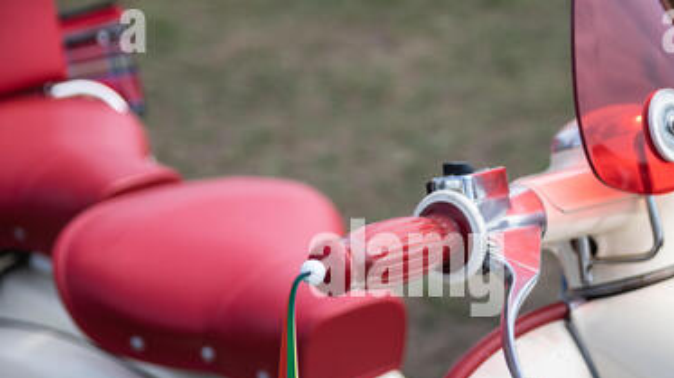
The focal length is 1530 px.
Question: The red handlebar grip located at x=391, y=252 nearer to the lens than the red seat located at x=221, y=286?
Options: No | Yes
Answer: Yes

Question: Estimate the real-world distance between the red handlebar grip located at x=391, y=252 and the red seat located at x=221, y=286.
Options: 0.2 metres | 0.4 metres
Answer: 0.4 metres

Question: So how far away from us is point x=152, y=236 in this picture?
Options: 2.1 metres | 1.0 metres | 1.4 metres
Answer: 1.4 metres

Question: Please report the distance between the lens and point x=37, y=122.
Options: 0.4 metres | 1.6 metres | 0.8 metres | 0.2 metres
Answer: 1.6 metres

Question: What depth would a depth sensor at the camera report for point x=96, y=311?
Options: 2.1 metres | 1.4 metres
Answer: 1.4 metres

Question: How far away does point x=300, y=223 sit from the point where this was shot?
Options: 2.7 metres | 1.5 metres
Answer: 1.5 metres

